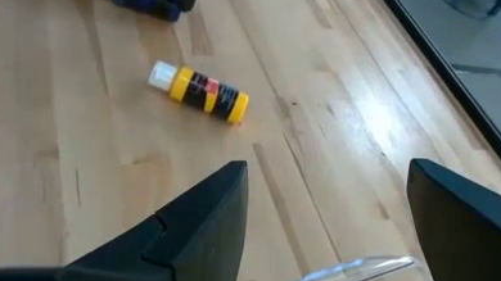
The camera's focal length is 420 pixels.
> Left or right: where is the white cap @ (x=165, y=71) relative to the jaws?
left
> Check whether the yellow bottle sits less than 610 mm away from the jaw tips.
yes
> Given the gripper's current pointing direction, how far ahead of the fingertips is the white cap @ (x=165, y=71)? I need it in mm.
about 310 mm
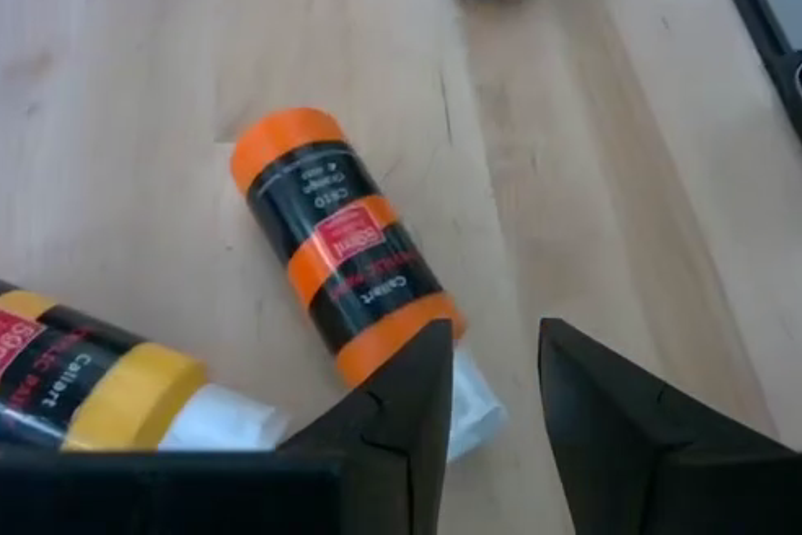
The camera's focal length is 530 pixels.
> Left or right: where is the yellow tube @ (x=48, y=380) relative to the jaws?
left
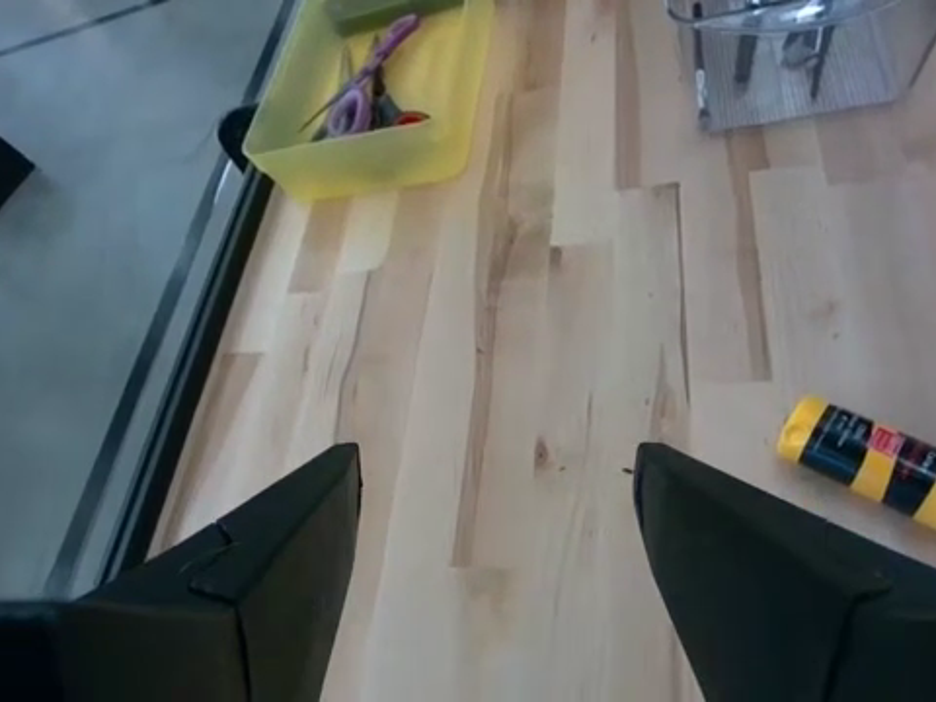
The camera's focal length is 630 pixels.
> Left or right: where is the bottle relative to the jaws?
right
